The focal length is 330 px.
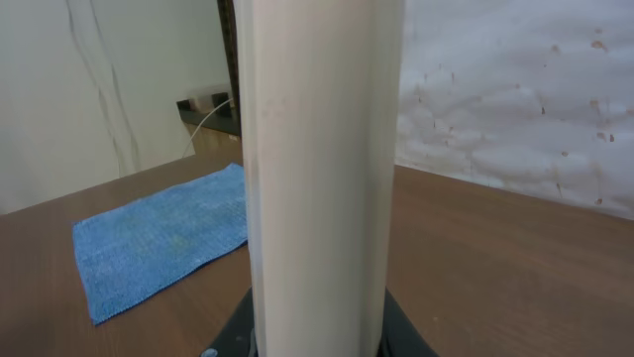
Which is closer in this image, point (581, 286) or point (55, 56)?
point (581, 286)

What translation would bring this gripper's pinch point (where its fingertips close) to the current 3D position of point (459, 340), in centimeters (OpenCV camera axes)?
(11.1, 9.3, 15.0)

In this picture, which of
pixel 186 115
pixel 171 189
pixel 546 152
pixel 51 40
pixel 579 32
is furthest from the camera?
pixel 186 115

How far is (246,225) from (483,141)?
351 millimetres

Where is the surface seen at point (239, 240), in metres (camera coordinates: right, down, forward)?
(-0.098, 0.076, 0.417)

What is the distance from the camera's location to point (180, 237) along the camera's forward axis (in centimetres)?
44.8

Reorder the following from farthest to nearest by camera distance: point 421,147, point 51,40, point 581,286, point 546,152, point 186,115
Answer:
point 186,115 → point 51,40 → point 421,147 → point 546,152 → point 581,286

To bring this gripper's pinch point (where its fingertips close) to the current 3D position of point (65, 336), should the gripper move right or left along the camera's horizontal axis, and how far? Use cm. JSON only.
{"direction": "left", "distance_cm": 24.2}

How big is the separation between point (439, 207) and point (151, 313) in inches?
14.12

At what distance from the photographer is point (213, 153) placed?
81.4cm

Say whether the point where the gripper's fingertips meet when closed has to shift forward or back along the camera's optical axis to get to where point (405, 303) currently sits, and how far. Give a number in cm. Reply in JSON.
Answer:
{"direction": "forward", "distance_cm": 19.1}

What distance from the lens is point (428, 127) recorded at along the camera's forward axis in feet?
1.676

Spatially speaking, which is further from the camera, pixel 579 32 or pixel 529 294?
pixel 579 32

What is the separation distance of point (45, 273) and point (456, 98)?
604 mm

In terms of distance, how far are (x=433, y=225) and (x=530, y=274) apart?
11.4 cm

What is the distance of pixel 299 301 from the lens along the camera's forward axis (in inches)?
2.42

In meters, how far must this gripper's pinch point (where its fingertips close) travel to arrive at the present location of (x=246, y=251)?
0.319

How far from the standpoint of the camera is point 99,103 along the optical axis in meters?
1.351

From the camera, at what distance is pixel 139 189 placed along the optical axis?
65.4cm

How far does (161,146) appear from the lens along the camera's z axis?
1.547 m

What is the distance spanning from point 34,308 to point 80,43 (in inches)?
51.07

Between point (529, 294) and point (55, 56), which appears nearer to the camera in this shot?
point (529, 294)

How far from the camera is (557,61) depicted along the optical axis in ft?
1.177

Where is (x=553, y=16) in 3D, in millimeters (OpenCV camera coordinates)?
(258, -179, 349)

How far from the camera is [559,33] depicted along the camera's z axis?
34.9 centimetres

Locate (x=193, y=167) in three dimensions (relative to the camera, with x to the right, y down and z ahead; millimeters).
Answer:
(-276, -32, 736)

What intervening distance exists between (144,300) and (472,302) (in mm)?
325
